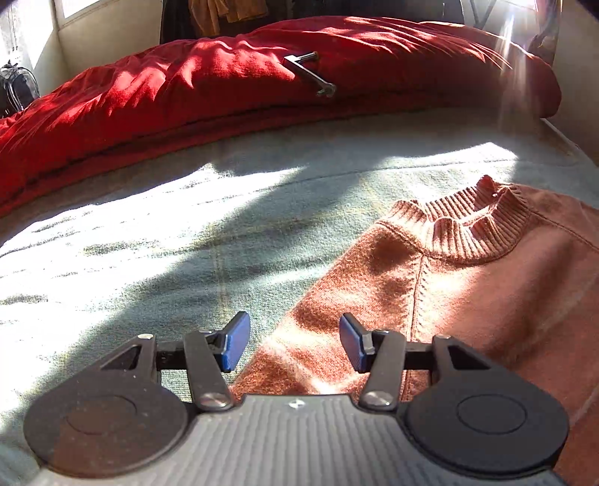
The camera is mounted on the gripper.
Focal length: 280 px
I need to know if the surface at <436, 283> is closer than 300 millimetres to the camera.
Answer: yes
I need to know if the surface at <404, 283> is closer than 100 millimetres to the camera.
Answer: no
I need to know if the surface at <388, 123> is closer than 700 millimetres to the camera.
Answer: yes
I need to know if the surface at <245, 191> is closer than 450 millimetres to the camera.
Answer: yes
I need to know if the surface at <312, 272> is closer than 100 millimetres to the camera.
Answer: no
